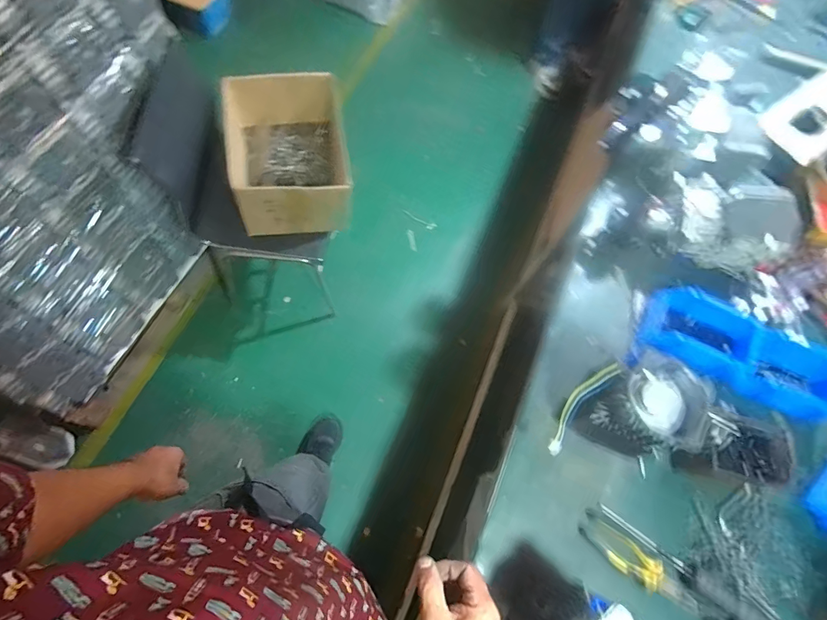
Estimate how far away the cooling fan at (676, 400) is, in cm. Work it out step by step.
Opposite edges: (627, 387), (709, 422)
Actual size across the line of sight ≈ 13.1 cm
Size in the image = √((709 - 627)² + (422 - 387)²) = 89 px
Focal length ≈ 410 px
Distance from the camera = focal length · actual size / size in the image = 410 · 13.1 / 89 = 60.3 cm
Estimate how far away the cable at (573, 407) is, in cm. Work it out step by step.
Opposite edges: (619, 362), (548, 451)
Actual size across the line of sight ≈ 18.3 cm
Size in the image = √((619 - 548)² + (451 - 362)²) = 114 px
Distance from the camera = focal length · actual size / size in the image = 410 · 18.3 / 114 = 65.8 cm
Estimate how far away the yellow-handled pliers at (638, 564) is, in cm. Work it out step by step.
Opposite edges: (579, 521), (698, 607)
Actual size across the line of sight ≈ 25.0 cm
Size in the image = √((698 - 579)² + (607 - 521)²) = 147 px
Distance from the camera = focal length · actual size / size in the image = 410 · 25.0 / 147 = 69.7 cm
